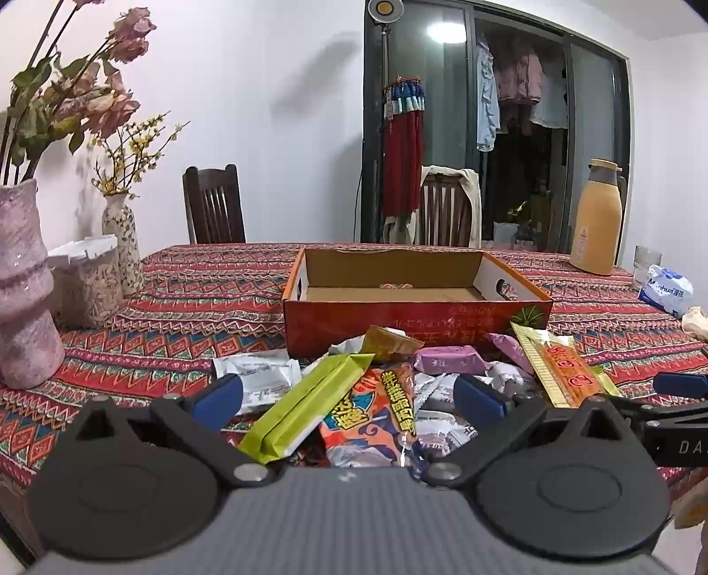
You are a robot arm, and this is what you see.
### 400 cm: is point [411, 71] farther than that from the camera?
Nope

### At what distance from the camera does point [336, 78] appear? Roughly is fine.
179 cm

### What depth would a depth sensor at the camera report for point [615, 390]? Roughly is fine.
24 cm

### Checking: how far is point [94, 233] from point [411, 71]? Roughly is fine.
219 cm

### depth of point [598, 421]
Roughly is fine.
7 cm

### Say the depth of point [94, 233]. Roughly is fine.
53 cm

